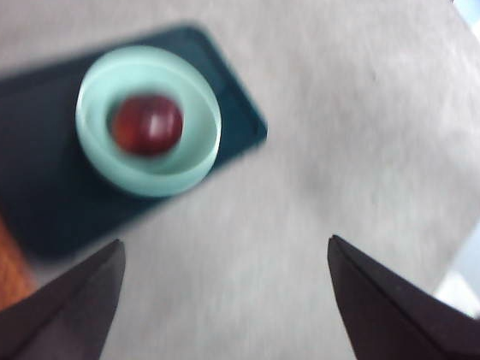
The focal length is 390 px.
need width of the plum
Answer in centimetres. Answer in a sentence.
For the plum, the width is 6.1 cm.

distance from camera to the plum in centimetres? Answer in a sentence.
The distance between the camera and the plum comes out to 32.7 cm.

